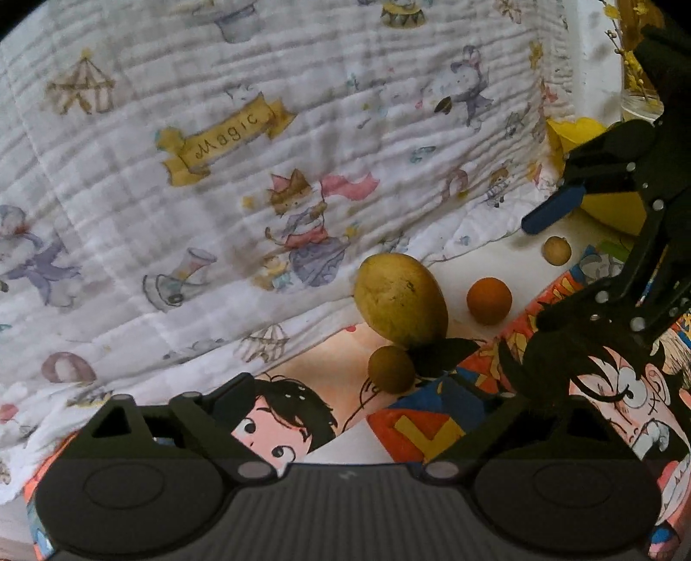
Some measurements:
Find the depth of the white cartoon-print blanket at 216,173.
About 0.142 m.
How far away does the orange at 489,300 sit from the point where this was shot?
0.207 m.
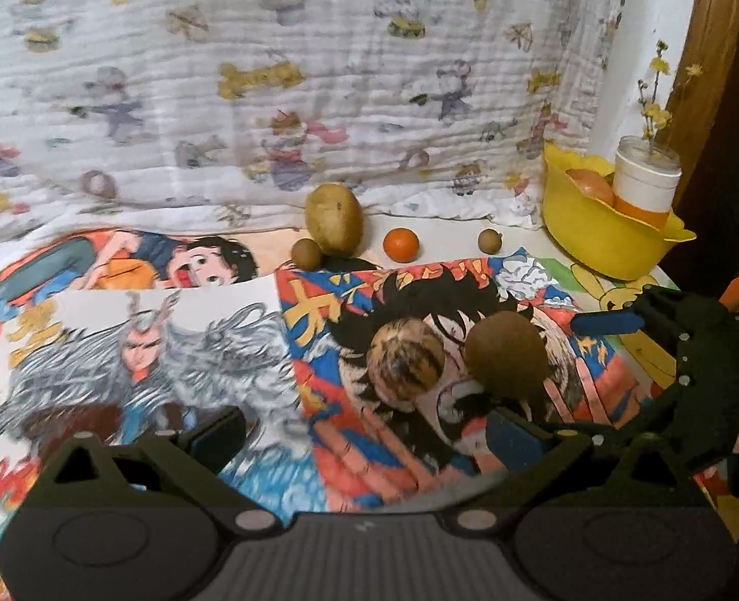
Find the depth of the kiwi at 507,361.
About 0.241 m.
How far away does the yellow bowl at 601,240 sit from the point where this was shot?
0.358 m.
